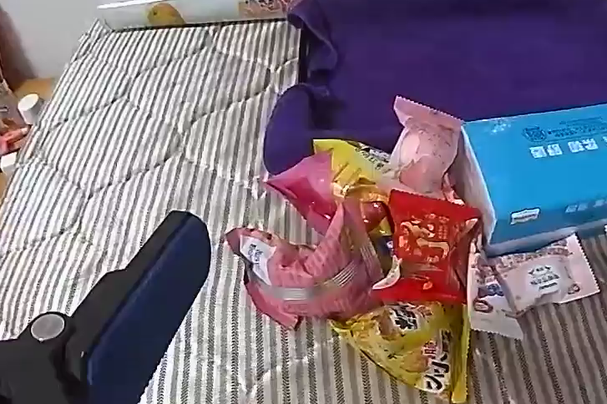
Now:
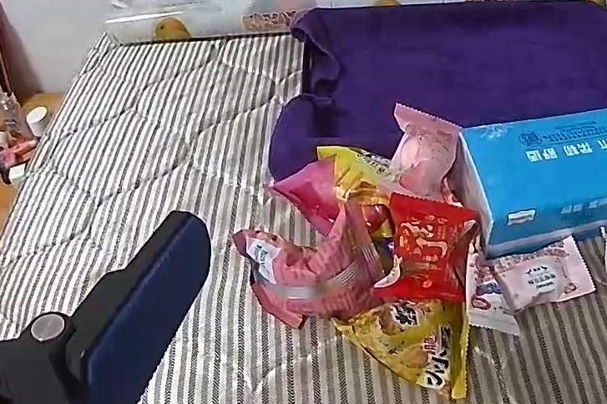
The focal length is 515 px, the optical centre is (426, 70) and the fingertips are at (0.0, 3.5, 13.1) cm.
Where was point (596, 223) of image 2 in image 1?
[600, 221]
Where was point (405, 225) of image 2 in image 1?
[405, 224]
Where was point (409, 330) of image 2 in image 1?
[409, 335]
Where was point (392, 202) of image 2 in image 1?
[391, 199]
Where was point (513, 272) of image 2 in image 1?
[515, 272]
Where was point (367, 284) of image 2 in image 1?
[366, 285]
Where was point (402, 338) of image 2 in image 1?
[402, 343]
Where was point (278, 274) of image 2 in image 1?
[273, 275]
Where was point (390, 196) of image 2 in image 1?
[389, 193]
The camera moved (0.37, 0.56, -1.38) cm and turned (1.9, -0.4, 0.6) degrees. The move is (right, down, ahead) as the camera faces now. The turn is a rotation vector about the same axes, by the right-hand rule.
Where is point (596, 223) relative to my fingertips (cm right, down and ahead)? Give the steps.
In image 1: (600, 221)
Lens distortion: noticeable, but triangulation still works here
Corrected for the turn = (600, 221) rotated by (-1.9, 0.4, -0.6) degrees = (608, 238)
Shift in y = 238 - 223 = 15 px
Pixels from centre = 238 - 70 = 168 px
Depth = (focal length * move down - pixels from centre * move ahead) / shift = (515 * 0.56 - 168 * (-1.38)) / 15 = (288.4 - (-231.84)) / 15 = 520.24 / 15 = 34.7 cm
Right of the camera ~ 12.3 cm
Down from the camera ~ 11.0 cm
Offset = (right, down, depth) - fingertips = (12.3, 11.0, 34.7) - (0.0, 3.5, 13.1) = (12.3, 7.5, 21.6) cm
Would closing now pinch that exact spot? no
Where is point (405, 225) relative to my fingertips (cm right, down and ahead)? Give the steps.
In image 1: (405, 224)
Lens distortion: small
Corrected for the turn = (405, 224) rotated by (-1.9, 0.4, -0.6) degrees = (410, 243)
Shift in y = 243 - 225 = 18 px
Pixels from centre = 243 - 70 = 173 px
Depth = (focal length * move down - pixels from centre * move ahead) / shift = (515 * 0.56 - 173 * (-1.38)) / 18 = (288.4 - (-238.74)) / 18 = 527.14 / 18 = 29.3 cm
Right of the camera ~ -1.2 cm
Down from the camera ~ 9.1 cm
Offset = (right, down, depth) - fingertips = (-1.2, 9.1, 29.3) - (0.0, 3.5, 13.1) = (-1.2, 5.6, 16.2) cm
Would closing now pinch that exact spot? no
